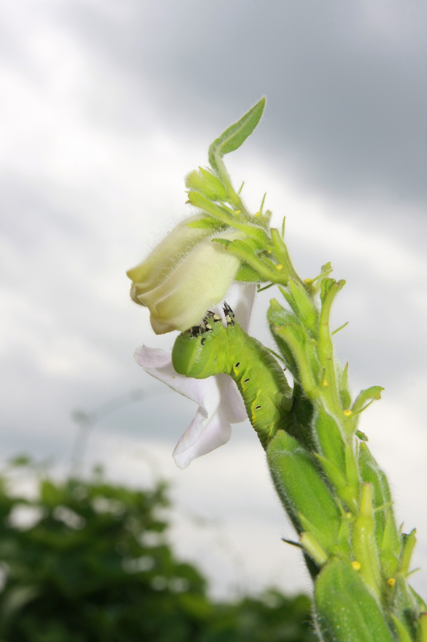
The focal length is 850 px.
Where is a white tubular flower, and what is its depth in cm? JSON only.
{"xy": [204, 389], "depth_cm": 17.6}
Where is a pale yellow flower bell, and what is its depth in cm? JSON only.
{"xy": [184, 277], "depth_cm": 15.2}
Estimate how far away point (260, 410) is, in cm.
16.2
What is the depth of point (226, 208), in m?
0.158
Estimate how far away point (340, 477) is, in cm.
14.2
